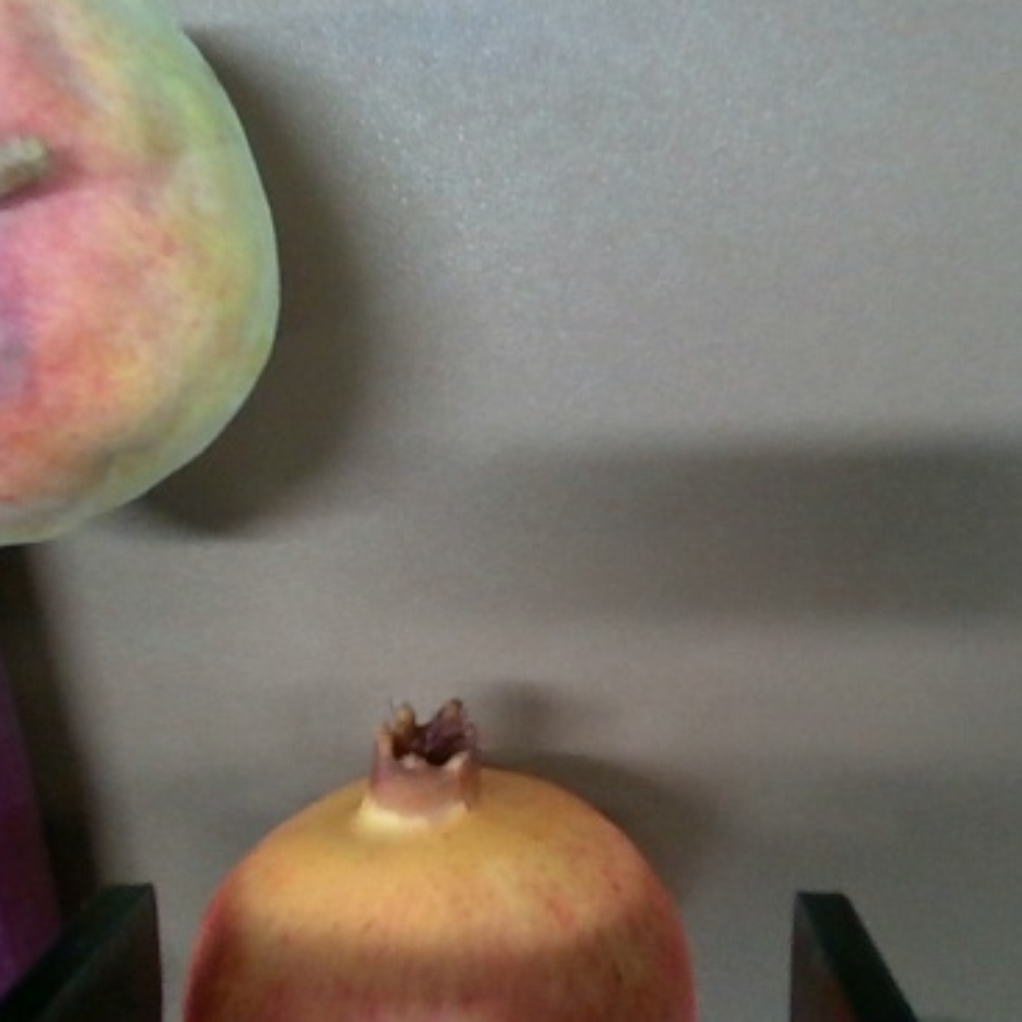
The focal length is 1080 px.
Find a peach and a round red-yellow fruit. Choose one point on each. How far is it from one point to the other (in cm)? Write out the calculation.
Peach: at (1, 382), depth ≈ 12.3 cm
Round red-yellow fruit: at (441, 995), depth ≈ 13.0 cm
Gap across the image ≈ 8.9 cm
Depth gap = 13.0 − 12.3 = 0.7 cm
Distance = √(gap across the image² + depth gap²) = √(8.9² + 0.7²) = 8.9 cm
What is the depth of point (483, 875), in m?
0.142
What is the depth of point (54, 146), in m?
0.119
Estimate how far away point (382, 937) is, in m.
0.135
